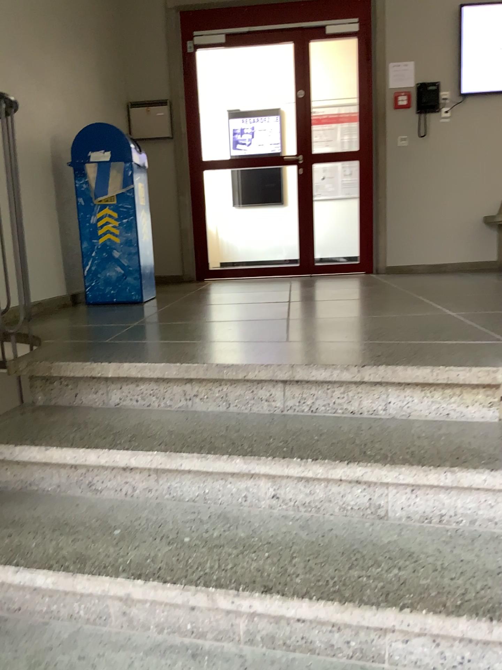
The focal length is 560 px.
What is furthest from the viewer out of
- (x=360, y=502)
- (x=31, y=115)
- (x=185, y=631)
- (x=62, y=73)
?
(x=62, y=73)

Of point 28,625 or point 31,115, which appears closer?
point 28,625

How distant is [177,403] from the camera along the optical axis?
178cm

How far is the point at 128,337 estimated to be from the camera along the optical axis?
2291 mm

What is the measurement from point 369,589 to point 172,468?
63cm

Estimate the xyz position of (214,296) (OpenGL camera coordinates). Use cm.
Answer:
(-23, 21, -361)

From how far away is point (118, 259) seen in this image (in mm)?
3473

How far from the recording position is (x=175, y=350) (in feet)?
6.43

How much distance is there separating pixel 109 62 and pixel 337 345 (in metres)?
3.81

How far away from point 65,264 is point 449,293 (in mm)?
2350

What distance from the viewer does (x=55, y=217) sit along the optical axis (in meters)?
3.43

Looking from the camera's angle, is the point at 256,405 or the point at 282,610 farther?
the point at 256,405

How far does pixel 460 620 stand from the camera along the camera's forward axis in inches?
41.2

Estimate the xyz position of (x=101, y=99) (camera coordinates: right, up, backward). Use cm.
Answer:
(-117, 180, -440)

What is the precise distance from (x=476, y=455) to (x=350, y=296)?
193cm

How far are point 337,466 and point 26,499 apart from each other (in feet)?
2.90

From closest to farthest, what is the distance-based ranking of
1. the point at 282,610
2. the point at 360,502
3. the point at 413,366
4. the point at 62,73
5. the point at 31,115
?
the point at 282,610, the point at 360,502, the point at 413,366, the point at 31,115, the point at 62,73

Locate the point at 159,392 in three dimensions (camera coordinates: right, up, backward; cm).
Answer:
(-29, -21, -181)

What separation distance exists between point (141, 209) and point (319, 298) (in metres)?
1.26

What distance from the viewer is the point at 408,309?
8.73 feet

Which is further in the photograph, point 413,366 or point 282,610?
point 413,366

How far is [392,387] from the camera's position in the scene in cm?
163

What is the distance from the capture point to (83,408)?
184 cm
